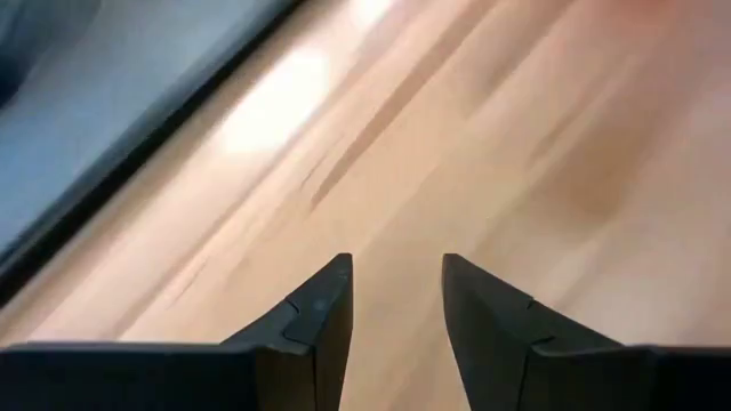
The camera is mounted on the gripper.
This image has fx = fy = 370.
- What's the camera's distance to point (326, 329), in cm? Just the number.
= 6.3
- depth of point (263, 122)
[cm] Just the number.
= 27.3
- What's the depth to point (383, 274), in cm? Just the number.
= 20.2
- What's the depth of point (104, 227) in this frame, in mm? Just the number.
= 266
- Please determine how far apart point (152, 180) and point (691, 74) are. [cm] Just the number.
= 35.5
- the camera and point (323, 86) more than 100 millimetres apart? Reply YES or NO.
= YES.
